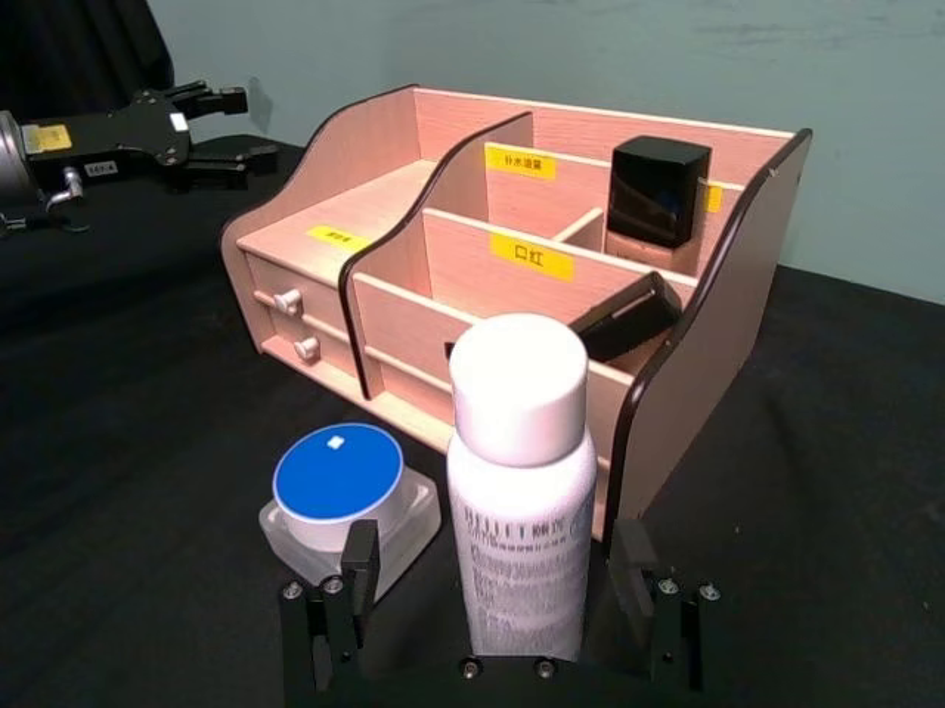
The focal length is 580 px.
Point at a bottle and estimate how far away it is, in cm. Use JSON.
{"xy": [520, 472], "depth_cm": 14.9}
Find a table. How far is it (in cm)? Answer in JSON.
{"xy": [146, 444], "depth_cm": 33.8}
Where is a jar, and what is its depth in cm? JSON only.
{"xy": [341, 481], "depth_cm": 23.4}
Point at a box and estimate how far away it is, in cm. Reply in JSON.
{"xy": [709, 338], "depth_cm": 26.0}
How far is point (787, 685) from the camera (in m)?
0.21
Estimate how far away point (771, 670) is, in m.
0.21
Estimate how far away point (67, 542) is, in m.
0.29
